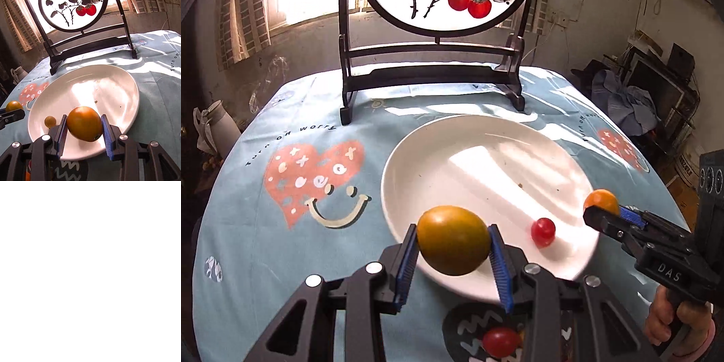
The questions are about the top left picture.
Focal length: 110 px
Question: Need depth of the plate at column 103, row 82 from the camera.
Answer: 27.0 centimeters

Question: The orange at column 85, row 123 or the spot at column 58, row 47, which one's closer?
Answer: The orange at column 85, row 123

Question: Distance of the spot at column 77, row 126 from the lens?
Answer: 10.0 centimeters

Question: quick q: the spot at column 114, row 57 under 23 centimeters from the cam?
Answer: No

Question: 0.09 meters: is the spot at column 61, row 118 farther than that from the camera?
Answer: Yes

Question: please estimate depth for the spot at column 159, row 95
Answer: 17.9 centimeters

